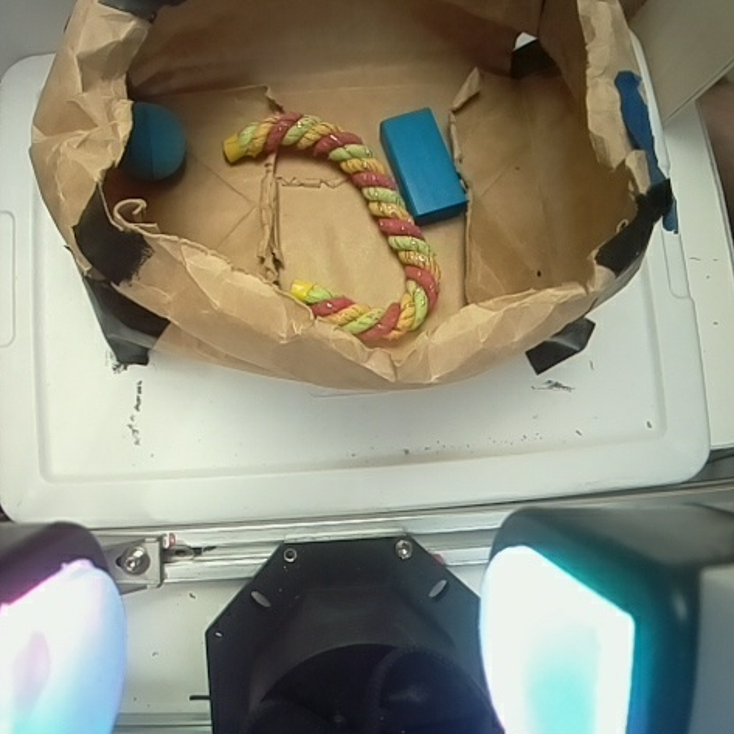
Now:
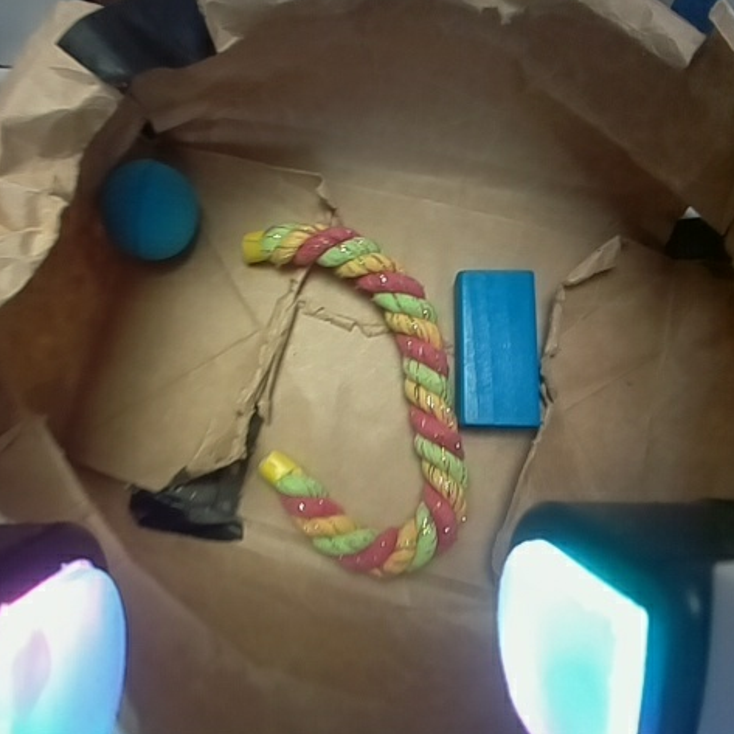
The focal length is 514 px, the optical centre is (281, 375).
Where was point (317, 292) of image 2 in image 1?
[287, 168]
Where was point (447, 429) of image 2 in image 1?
[408, 223]
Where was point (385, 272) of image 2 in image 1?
[333, 133]
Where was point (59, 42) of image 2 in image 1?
[99, 1]
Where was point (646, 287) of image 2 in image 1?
[506, 102]
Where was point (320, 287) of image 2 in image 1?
[288, 165]
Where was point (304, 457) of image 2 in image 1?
[317, 279]
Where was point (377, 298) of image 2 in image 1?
[332, 155]
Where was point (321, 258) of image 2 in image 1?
[285, 138]
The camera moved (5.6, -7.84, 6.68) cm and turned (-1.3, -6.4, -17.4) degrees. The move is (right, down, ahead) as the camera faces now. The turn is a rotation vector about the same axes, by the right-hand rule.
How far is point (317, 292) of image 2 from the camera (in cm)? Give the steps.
In image 1: (287, 168)
Lens distortion: small
Without the rotation = (287, 168) rotated by (1.3, 6.4, 17.4) degrees = (409, 172)
Parallax in y = 172 - 292 = -120 px
Pixels from centre = 172 - 375 = -203 px
Depth = (focal length * move down - pixels from centre * move ahead) / parallax = (514 * (-7.84) - (-203) * 6.68) / (-120) = (-4029.76 - (-1356.04)) / (-120) = -2673.72 / (-120) = 22.3 cm
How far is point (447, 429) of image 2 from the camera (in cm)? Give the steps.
In image 1: (408, 223)
Lens distortion: small
Without the rotation = (408, 223) rotated by (1.3, 6.4, 17.4) degrees = (515, 260)
Parallax in y = 260 - 429 = -169 px
Pixels from centre = 260 - 375 = -115 px
Depth = (focal length * move down - pixels from centre * move ahead) / parallax = (514 * (-7.84) - (-115) * 6.68) / (-169) = (-4029.76 - (-768.2)) / (-169) = -3261.56 / (-169) = 19.3 cm
